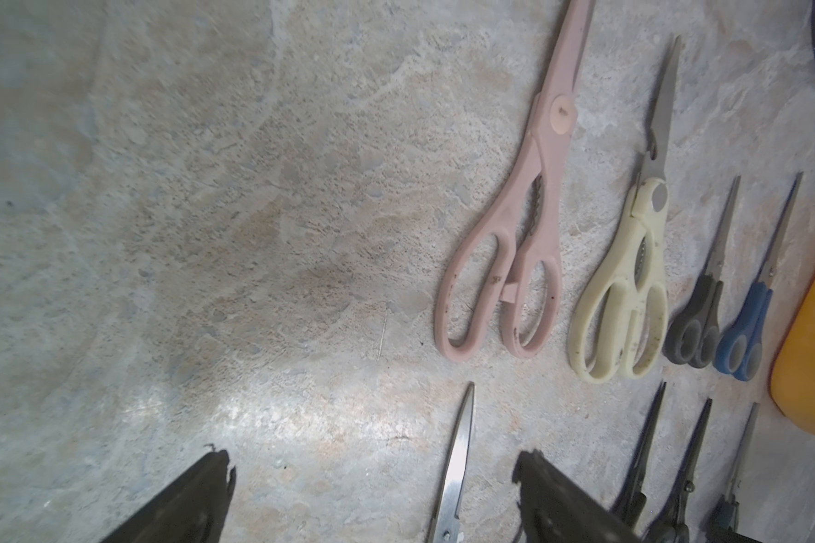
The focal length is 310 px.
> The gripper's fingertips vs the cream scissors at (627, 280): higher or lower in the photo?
lower
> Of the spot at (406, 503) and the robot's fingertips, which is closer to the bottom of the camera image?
the spot at (406, 503)
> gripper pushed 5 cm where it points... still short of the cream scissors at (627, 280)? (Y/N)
Y
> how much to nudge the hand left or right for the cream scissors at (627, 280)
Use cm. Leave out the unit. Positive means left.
-15.0
